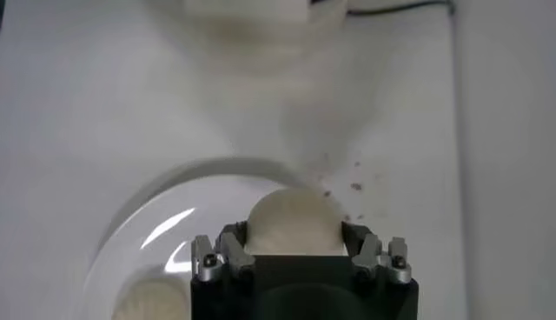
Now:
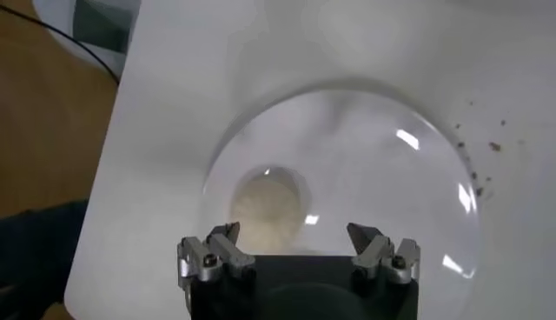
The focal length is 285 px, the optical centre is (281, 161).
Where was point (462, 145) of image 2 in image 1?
[329, 194]
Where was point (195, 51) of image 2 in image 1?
[55, 173]
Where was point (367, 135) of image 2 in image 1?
[237, 210]
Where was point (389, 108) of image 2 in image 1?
[249, 181]
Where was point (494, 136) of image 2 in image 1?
[353, 178]
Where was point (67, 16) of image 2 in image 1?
out of view
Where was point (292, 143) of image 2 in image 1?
[168, 236]
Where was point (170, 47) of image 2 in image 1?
[27, 175]
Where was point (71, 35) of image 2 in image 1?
out of view
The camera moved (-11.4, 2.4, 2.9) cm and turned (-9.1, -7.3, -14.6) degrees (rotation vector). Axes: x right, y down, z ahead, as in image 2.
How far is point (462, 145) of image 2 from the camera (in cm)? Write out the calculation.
Match in image 1: (329, 194)
Lens distortion: small
With the camera's turn undone = (329, 194) rotated by (9.1, 7.3, 14.6) degrees = (362, 165)
Disparity in x = 362 - 462 = -100 px
Pixels from centre = 362 - 281 = 81 px
Depth = (focal length × move right - pixels from centre × move ahead) / disparity = (285 × (-11.4) - 81 × 2.9) / (-100) = (-3249 - 234.9) / (-100) = -3483.9 / (-100) = 34.8 cm
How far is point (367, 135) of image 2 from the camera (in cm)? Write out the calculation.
Match in image 1: (237, 210)
Lens distortion: small
With the camera's turn undone = (237, 210) rotated by (9.1, 7.3, 14.6) degrees = (269, 157)
Disparity in x = 269 - 367 = -98 px
Pixels from centre = 269 - 281 = -12 px
Depth = (focal length × move right - pixels from centre × move ahead) / disparity = (285 × (-11.4) - (-12) × 2.9) / (-98) = (-3249 - (-34.8)) / (-98) = -3214.2 / (-98) = 32.8 cm
